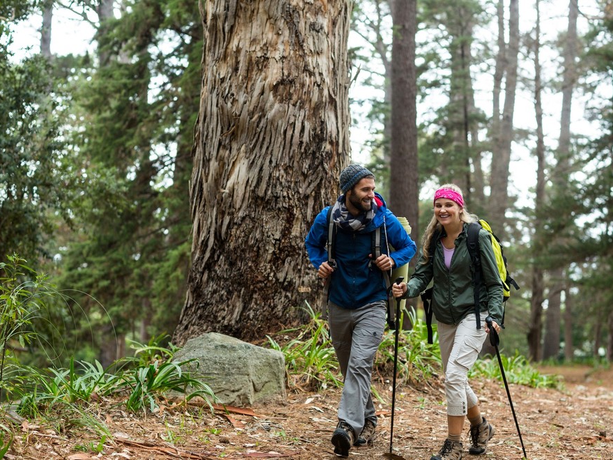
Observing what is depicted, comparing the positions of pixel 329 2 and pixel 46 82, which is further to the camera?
pixel 46 82

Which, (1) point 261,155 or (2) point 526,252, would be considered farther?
(2) point 526,252

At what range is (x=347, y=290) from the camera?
5.02 m

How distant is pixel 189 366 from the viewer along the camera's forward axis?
5.61 meters

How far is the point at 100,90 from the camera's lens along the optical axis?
51.6ft

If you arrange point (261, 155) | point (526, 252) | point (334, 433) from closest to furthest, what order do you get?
point (334, 433)
point (261, 155)
point (526, 252)

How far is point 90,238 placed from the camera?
14.8 meters

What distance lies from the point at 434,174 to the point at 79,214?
14.9 metres

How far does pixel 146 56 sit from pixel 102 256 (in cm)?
471

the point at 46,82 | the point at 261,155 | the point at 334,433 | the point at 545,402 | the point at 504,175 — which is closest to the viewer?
the point at 334,433

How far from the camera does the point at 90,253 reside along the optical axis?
15474 mm

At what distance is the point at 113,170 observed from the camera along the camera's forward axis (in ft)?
41.3

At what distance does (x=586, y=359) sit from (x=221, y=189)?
61.9ft

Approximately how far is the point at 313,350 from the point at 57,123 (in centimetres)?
685

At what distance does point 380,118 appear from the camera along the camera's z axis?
25922 millimetres

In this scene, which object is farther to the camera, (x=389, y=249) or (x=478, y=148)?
(x=478, y=148)

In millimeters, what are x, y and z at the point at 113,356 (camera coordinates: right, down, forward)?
(-6154, 4024, 21077)

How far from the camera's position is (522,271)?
3001 centimetres

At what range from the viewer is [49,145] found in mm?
10829

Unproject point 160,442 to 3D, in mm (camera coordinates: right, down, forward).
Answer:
(-977, 1419, 4432)

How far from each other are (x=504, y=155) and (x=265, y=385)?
75.1 feet

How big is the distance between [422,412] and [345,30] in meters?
4.28

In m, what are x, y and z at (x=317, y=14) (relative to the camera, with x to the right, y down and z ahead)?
(0.12, -2.33, 7.19)
